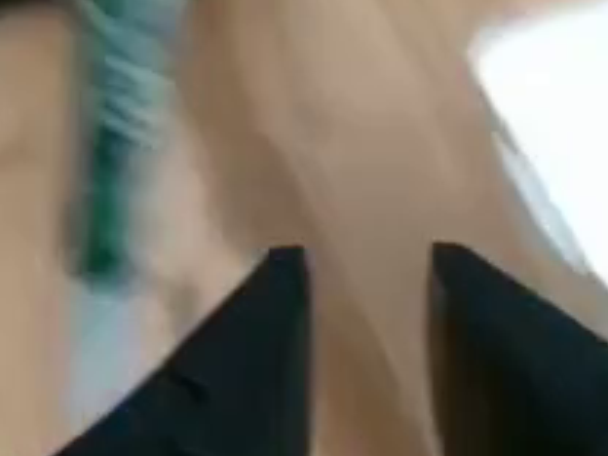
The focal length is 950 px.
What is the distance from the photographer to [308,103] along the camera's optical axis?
1.600 ft

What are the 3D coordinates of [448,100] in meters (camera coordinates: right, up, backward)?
(0.072, 0.064, -0.473)

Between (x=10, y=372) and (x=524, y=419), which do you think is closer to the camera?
(x=524, y=419)

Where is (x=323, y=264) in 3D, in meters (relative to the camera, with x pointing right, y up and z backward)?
(0.008, -0.016, -0.434)

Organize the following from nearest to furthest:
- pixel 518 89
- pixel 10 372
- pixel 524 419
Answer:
pixel 524 419 < pixel 518 89 < pixel 10 372

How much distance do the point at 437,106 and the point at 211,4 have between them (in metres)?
0.15

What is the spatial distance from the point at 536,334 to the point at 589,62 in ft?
1.16

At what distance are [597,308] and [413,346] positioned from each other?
0.08 meters

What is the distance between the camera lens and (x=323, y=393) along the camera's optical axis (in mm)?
402

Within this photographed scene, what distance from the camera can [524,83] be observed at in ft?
1.23

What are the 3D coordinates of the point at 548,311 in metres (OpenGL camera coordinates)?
(0.022, -0.007, -0.088)

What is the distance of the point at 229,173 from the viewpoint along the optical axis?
18.52 inches

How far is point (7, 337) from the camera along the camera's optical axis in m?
0.44

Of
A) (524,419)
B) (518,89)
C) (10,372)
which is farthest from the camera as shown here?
(10,372)

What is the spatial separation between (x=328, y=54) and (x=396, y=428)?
208 mm

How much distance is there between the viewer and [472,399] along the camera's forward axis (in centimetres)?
8.8

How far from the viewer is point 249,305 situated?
8.9cm

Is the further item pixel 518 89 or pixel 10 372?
pixel 10 372

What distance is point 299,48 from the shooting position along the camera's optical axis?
20.04 inches

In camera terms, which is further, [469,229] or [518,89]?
[469,229]

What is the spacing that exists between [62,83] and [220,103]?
96mm

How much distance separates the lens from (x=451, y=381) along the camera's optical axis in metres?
0.09

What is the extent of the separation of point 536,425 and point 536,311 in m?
0.02
